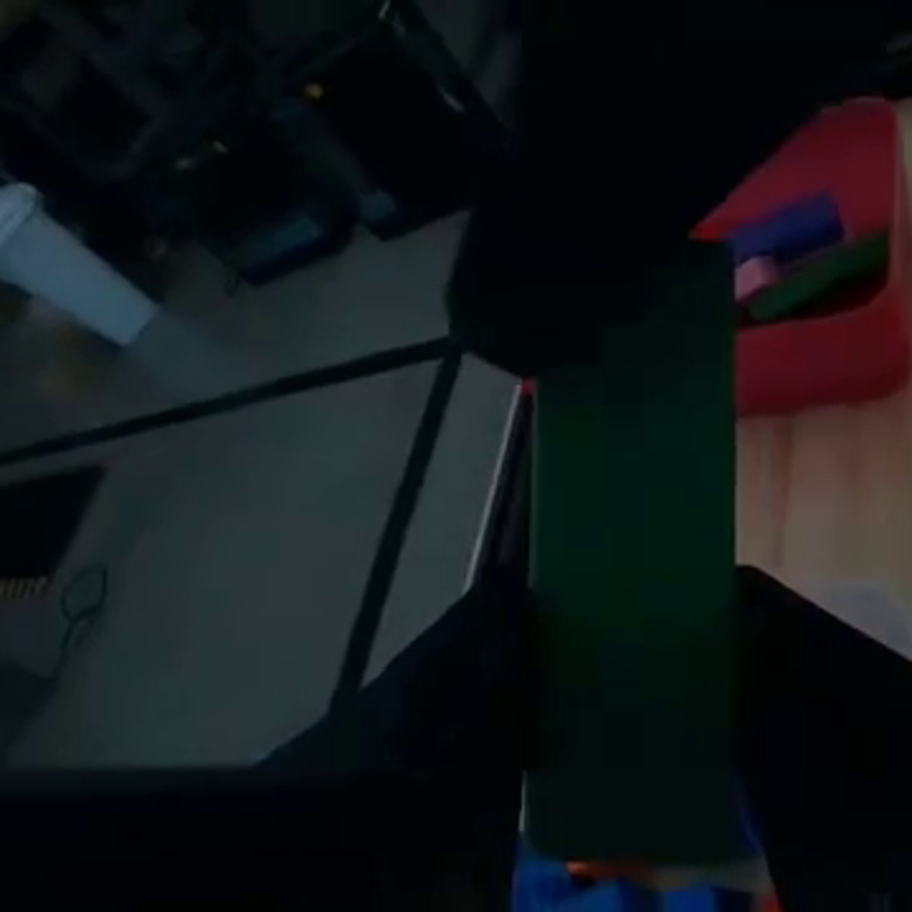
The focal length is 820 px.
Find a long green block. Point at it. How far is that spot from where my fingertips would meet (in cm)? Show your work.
Where the fingertips would meet: pixel (643, 606), depth ~ 11.0 cm
Long green block: pixel (632, 784), depth ~ 9.5 cm
Forward = object depth - fingertip depth = 9.5 - 11.0 = -1.5 cm
Right of the fingertips ~ -0.3 cm
Down from the fingertips ~ 1.8 cm
Total distance = sqrt(forward**2 + right**2 + down**2) = sqrt((-1.5)**2 + (-0.3)**2 + 1.8**2) = 2.4 cm
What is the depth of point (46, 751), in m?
2.123
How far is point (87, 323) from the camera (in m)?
3.138
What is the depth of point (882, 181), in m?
0.372
